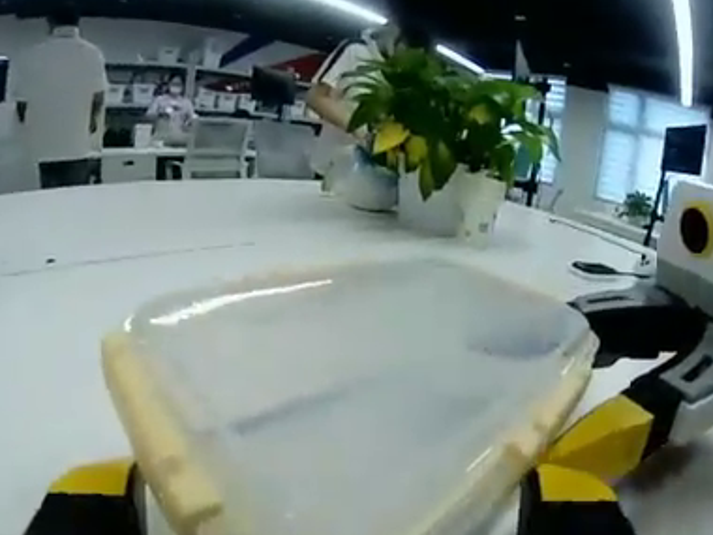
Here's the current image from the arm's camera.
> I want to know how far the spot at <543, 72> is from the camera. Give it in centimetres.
497.6
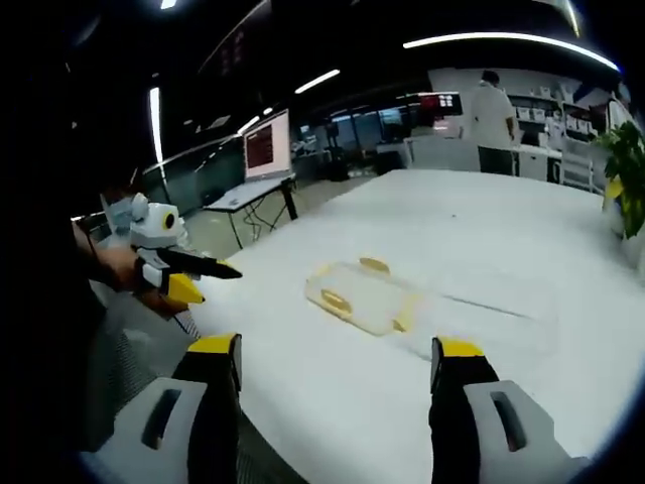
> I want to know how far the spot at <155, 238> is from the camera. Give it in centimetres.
22.6
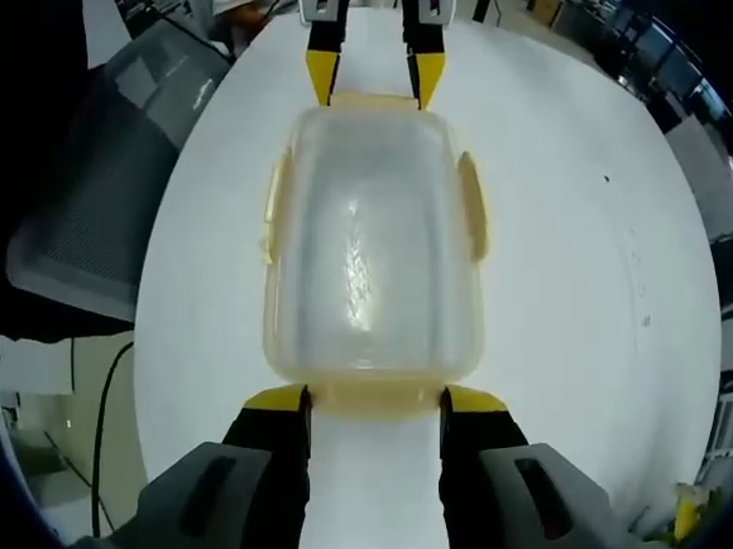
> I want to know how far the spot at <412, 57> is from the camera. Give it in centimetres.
13.1
